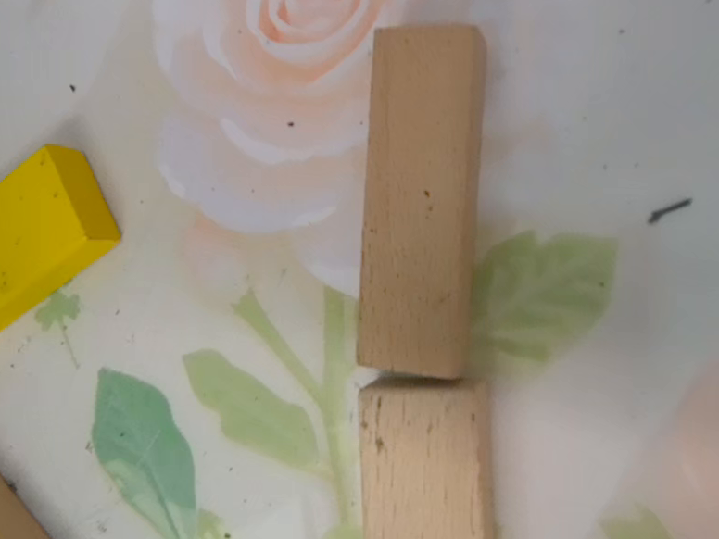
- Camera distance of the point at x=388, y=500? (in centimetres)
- About 15.1 centimetres.
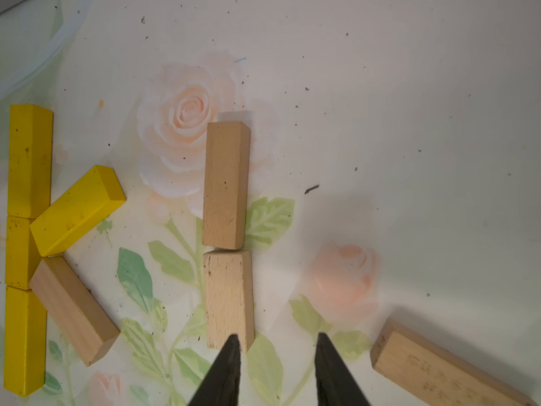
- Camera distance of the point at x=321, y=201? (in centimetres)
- About 14.1 centimetres.
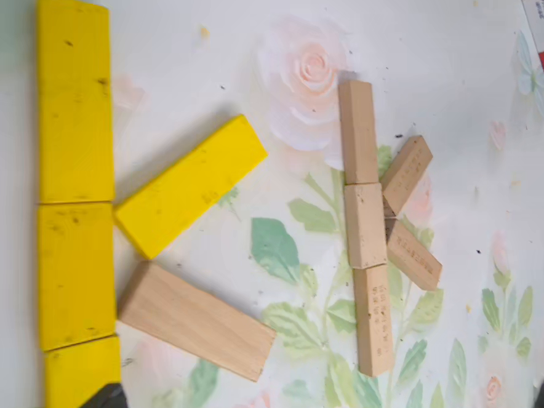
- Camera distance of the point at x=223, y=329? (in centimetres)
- About 24.4 centimetres.
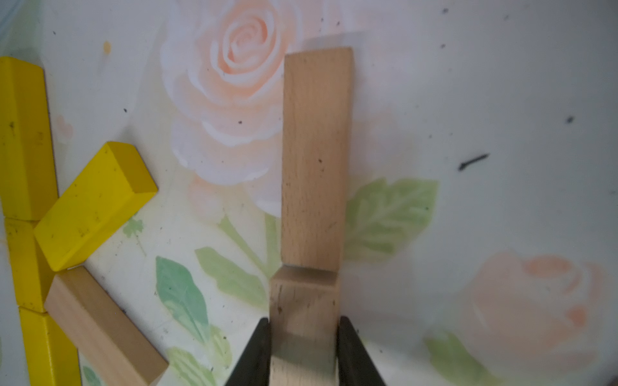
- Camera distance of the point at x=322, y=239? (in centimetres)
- About 8.4 centimetres.
